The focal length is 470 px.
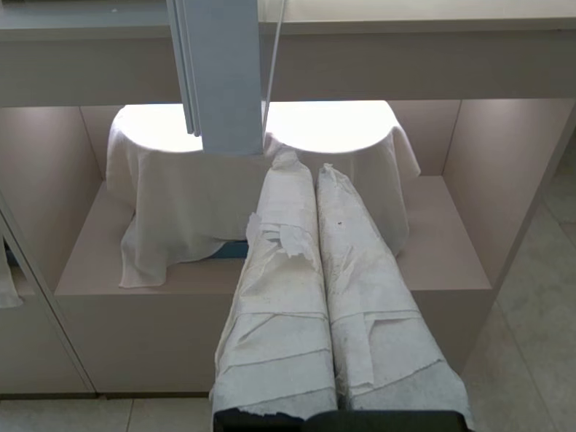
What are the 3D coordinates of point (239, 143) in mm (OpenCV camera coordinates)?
(-30, -45, 291)

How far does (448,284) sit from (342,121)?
36.8 cm

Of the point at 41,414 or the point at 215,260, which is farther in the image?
the point at 41,414

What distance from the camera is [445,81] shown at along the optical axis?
1.967 feet

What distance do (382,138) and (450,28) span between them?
270mm

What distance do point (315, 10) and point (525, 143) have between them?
16.40 inches

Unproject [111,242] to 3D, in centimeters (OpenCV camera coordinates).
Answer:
(-36.5, 5.5, 96.0)

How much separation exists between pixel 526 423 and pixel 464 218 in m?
0.537

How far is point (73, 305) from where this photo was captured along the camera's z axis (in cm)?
88.5

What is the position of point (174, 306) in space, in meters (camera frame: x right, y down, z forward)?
(-0.217, 0.171, 0.894)

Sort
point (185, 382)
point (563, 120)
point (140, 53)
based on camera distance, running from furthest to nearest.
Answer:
point (185, 382) > point (563, 120) > point (140, 53)

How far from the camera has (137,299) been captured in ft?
2.884

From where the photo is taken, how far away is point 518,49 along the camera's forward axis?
0.575 metres

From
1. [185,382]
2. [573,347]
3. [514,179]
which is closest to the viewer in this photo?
[514,179]

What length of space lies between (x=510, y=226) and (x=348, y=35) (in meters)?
0.466

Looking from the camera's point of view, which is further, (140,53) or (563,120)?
(563,120)

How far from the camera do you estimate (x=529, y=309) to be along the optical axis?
4.461 feet

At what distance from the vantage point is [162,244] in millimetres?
879

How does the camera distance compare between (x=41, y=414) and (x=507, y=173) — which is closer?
(x=507, y=173)

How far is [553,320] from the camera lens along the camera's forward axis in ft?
4.392

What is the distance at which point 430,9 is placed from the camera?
22.15 inches

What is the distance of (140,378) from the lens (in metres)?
1.069

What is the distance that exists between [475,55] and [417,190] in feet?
1.800
